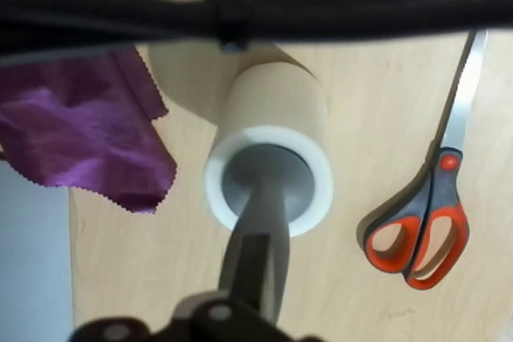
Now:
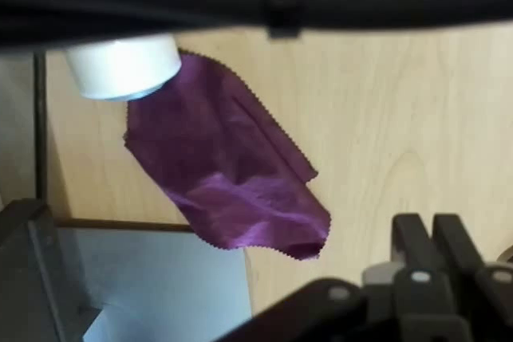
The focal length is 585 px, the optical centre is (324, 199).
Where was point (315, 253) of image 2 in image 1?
[152, 207]
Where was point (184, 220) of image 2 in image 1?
out of view
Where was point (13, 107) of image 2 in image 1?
out of view
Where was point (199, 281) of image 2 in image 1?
[6, 227]
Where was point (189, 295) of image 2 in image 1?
out of view
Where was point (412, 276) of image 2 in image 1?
on the gripper
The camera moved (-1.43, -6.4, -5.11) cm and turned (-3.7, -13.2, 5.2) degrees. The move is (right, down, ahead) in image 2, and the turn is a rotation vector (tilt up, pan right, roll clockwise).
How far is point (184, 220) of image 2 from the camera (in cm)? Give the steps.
Match in image 1: out of view, so can't triangulate
Depth by eye ~ 47.8 cm
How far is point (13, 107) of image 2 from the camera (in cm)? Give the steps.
Match in image 1: out of view, so can't triangulate
Depth by eye ~ 43.4 cm
